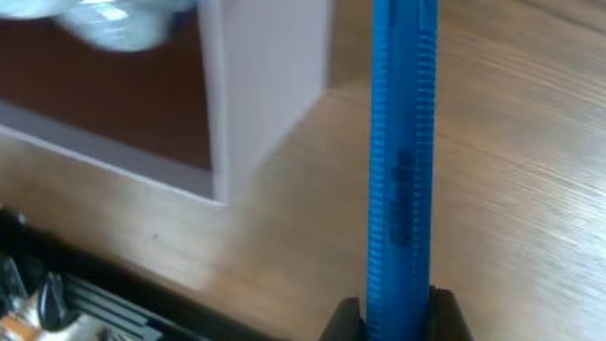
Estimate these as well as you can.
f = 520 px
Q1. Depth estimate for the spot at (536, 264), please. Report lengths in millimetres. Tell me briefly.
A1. Seen from the camera, the spot at (536, 264) lies at a depth of 270 millimetres.

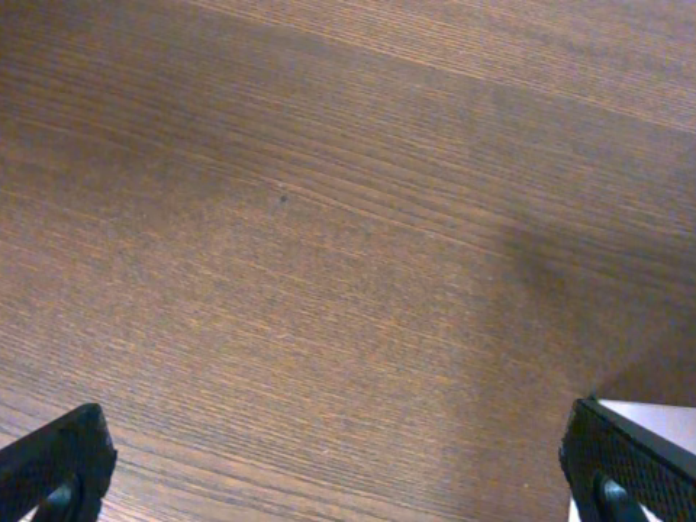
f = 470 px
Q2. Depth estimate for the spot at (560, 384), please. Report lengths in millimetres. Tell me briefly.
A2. Seen from the camera, the spot at (560, 384) lies at a depth of 240 millimetres.

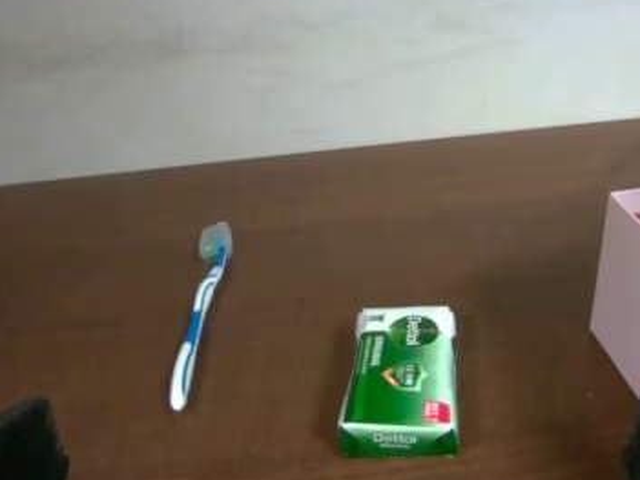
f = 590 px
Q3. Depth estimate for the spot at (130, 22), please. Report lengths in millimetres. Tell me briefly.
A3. Seen from the camera, the spot at (130, 22) lies at a depth of 561 millimetres.

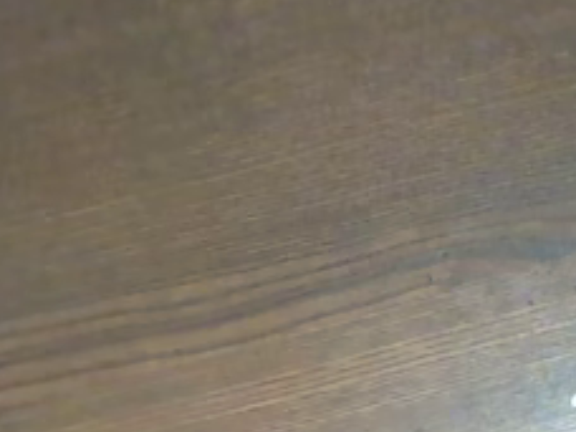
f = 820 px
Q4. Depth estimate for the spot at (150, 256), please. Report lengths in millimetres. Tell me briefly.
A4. Seen from the camera, the spot at (150, 256) lies at a depth of 340 millimetres.

